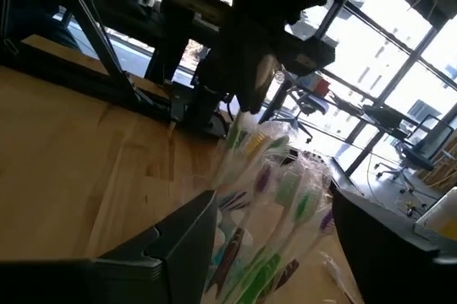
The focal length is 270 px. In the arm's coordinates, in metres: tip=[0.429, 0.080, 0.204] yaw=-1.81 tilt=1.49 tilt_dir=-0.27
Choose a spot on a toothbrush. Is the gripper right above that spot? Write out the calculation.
Toothbrush: pixel (263, 176)
Where the gripper would land: below the picture
Offset right in the picture: about 0.022 m
Offset up in the picture: about 0.111 m
Picture right, in the arm's axes = (cos(yaw), sin(yaw)) = (cos(-1.81), sin(-1.81)) = (-0.237, -0.972)
Picture up, in the arm's axes = (-sin(yaw), cos(yaw)) = (0.972, -0.237)
Move = offset right * picture right + offset up * picture up = 0.022 * (-0.237, -0.972) + 0.111 * (0.972, -0.237) = (0.103, -0.048) m
New position = tip + move = (0.429, 0.080) + (0.103, -0.048) = (0.532, 0.032) m
Distance to move = sqrt(0.103^2 + (-0.048)^2) = 0.114 m
Lined up (within 0.02 m)? 0.114 >= 0.02, so no
